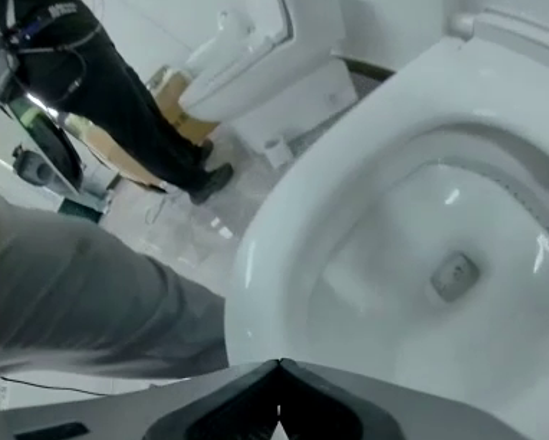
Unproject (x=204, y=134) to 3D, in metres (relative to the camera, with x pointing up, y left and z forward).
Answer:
(0.643, 0.514, 1.564)

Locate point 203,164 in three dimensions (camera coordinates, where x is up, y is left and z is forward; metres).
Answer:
(0.356, 0.448, 1.348)

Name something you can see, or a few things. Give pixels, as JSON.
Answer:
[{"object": "seat ring", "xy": [305, 206]}]

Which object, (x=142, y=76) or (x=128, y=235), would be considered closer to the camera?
(x=128, y=235)

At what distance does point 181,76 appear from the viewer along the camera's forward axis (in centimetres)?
131.4

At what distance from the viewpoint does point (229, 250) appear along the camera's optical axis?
88.3cm

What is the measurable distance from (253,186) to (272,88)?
421 mm

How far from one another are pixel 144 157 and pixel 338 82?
893 millimetres

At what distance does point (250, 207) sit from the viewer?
937 mm

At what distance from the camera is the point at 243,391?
0.069 m

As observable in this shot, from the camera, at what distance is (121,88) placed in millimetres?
667

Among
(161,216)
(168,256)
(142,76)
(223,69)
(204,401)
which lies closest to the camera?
(204,401)

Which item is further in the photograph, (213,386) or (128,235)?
(128,235)

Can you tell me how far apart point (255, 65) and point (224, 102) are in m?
0.176

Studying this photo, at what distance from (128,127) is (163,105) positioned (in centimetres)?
72.1

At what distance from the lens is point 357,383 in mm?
72

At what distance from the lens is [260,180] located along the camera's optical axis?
99.9 cm

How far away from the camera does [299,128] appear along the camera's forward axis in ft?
3.262
